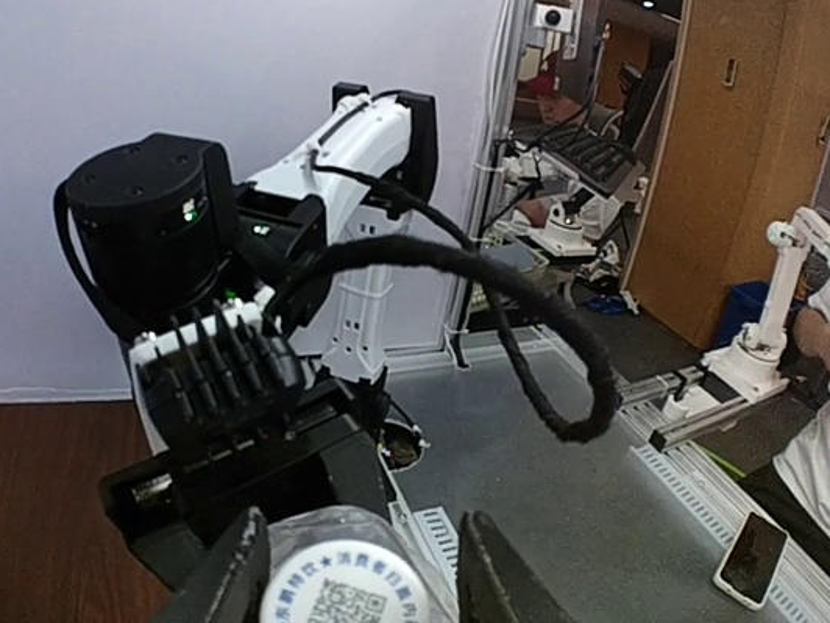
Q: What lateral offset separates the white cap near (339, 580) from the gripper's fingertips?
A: Left 0.4 centimeters
